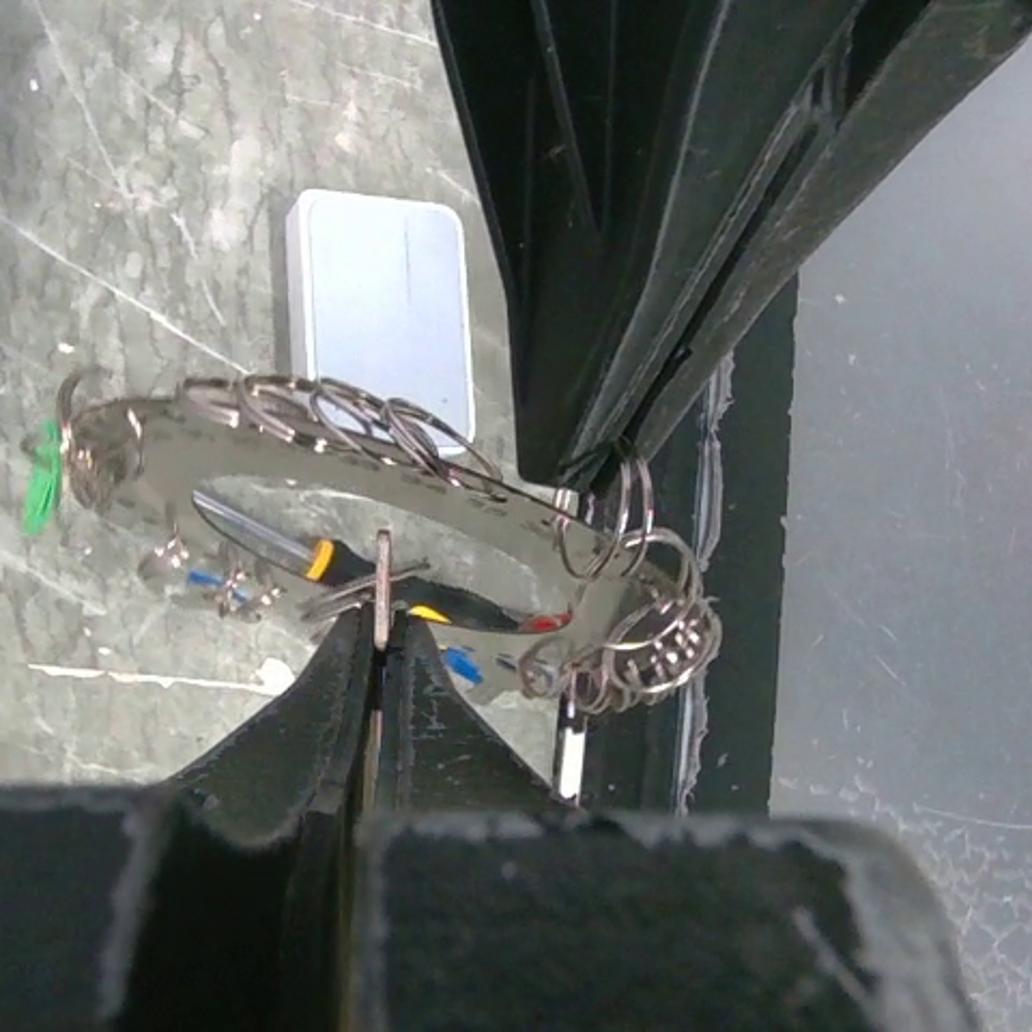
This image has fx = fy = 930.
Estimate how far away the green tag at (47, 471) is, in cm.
33.2
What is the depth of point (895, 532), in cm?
50.0
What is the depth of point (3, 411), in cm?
32.8
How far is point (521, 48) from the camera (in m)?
0.13
